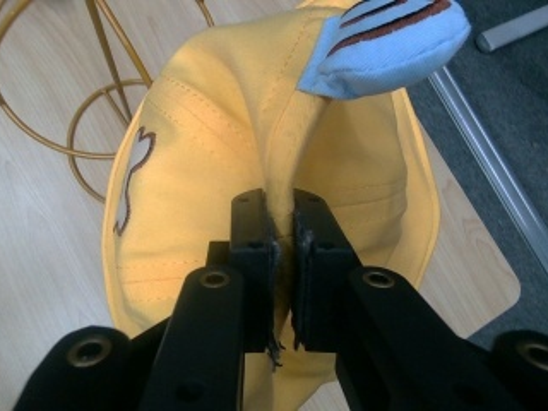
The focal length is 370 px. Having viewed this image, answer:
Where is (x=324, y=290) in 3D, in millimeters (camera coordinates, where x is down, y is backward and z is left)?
(18, -81, -11)

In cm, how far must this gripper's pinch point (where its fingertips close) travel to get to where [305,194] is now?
1.6

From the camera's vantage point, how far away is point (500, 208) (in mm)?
1252

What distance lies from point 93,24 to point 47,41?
0.058 meters

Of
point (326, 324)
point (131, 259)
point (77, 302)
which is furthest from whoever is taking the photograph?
point (77, 302)

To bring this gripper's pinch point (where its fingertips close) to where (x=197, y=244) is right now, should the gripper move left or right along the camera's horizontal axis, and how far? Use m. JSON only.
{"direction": "left", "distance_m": 0.025}

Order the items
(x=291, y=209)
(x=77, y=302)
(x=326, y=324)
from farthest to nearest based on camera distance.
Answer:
(x=77, y=302), (x=291, y=209), (x=326, y=324)

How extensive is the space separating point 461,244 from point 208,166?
0.444 m

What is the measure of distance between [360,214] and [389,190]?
17 mm

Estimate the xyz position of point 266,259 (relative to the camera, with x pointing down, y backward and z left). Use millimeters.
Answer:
(11, -79, 2)

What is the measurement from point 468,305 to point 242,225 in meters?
0.472

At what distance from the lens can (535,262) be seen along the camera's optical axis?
1.255 m

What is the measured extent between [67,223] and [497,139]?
133.4cm

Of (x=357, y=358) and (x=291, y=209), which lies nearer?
(x=357, y=358)

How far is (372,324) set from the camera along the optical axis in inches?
2.50

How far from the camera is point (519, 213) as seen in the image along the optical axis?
1266mm

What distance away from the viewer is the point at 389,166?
16.1 centimetres

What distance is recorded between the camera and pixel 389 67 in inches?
3.04

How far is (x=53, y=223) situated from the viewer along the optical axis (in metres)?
0.386

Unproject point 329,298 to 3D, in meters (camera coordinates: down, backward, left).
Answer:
(0.020, -0.081, -0.012)

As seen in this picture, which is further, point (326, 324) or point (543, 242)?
point (543, 242)

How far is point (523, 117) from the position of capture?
4.362 feet

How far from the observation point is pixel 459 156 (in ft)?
4.093

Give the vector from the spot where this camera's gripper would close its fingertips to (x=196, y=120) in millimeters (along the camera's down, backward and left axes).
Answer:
(-38, -22, 26)

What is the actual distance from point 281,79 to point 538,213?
145.3 cm

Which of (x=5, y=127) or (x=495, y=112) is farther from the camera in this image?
(x=495, y=112)

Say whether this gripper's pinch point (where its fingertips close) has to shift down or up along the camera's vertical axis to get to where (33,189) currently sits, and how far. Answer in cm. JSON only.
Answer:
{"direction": "up", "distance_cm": 2.4}
